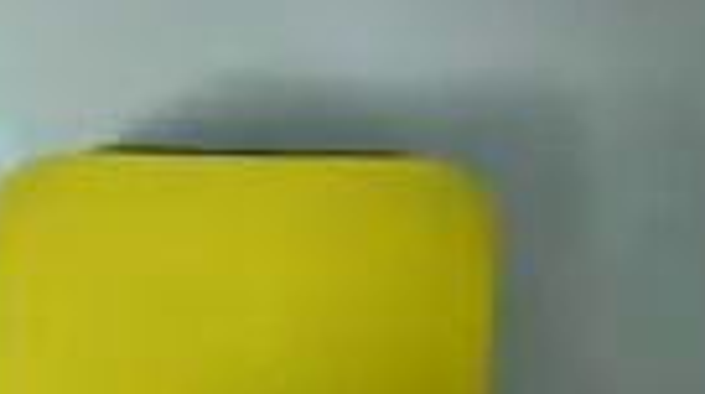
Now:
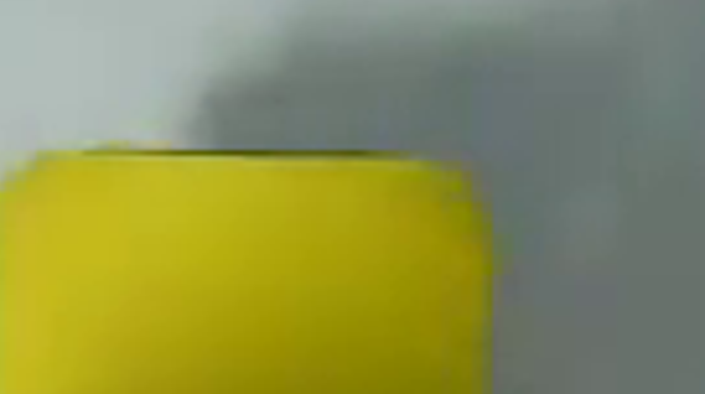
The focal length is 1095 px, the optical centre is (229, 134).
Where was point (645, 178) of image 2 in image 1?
out of view
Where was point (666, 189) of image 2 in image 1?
out of view
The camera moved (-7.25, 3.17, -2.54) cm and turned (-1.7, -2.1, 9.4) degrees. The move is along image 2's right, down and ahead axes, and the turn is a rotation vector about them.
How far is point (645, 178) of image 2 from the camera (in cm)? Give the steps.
Same point in image 1: out of view, so can't triangulate
Depth ≈ 15.4 cm
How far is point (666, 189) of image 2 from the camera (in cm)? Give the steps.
Same point in image 1: out of view, so can't triangulate
Depth ≈ 15.4 cm
